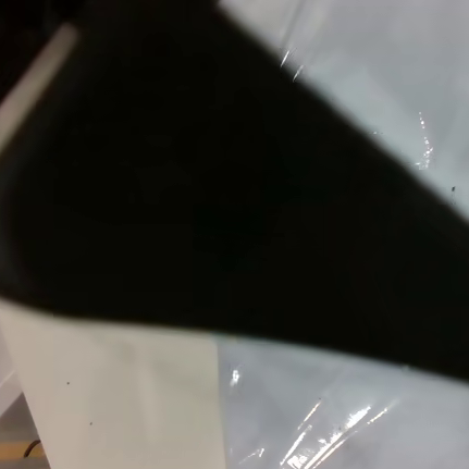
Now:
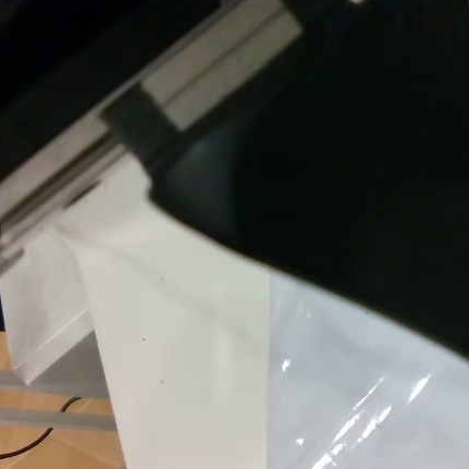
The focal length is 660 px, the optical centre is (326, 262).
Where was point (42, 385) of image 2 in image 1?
[1, 433]
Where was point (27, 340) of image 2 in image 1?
out of view
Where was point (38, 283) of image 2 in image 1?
out of view
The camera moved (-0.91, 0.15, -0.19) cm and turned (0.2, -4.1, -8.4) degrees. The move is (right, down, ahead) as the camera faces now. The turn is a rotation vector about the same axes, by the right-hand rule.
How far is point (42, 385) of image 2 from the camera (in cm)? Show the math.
Match in image 1: (1, 433)
Lens distortion: too large to triangulate
Depth ≈ 121.2 cm
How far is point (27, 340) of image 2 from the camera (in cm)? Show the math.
Match in image 1: out of view, so can't triangulate
Depth ≈ 119.9 cm
